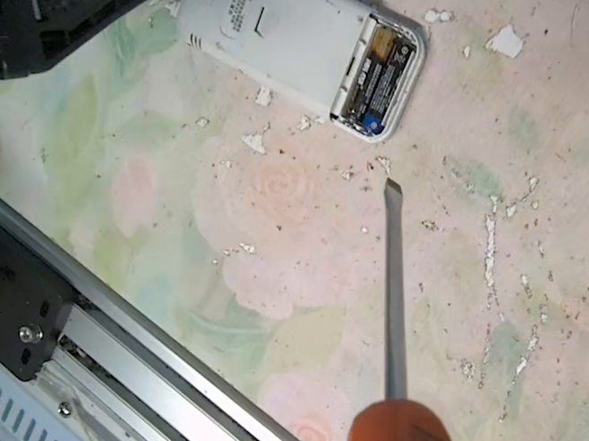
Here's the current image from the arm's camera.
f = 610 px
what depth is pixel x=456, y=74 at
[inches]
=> approximately 11.8 in
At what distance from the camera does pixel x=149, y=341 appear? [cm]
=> approximately 38.6 cm
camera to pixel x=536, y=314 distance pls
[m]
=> approximately 0.280 m
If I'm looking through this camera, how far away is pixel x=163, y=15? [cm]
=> approximately 37.7 cm
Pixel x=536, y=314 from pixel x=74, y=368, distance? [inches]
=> approximately 11.6 in
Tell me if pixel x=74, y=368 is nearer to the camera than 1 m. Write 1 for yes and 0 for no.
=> 1
